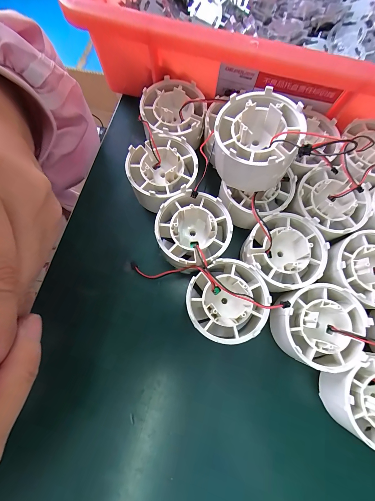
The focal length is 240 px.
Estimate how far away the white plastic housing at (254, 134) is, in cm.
15.4
